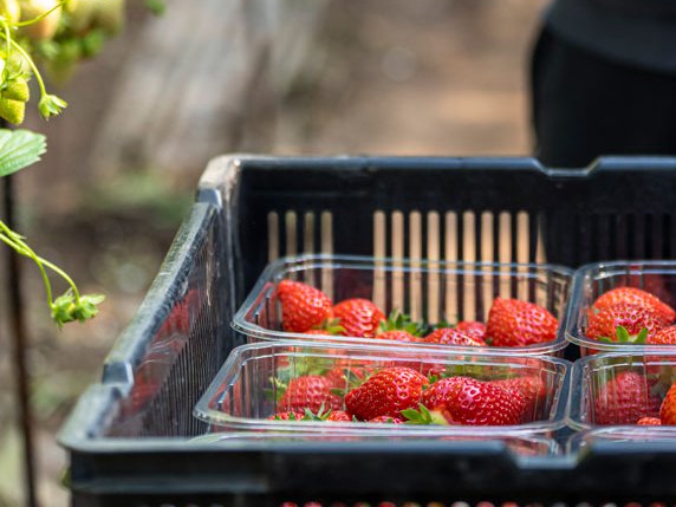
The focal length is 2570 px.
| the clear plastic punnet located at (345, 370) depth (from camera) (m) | 1.25 |
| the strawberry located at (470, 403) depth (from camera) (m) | 1.22 |
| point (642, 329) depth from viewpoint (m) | 1.28 |
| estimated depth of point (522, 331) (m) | 1.31 |
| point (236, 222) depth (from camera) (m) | 1.37 |
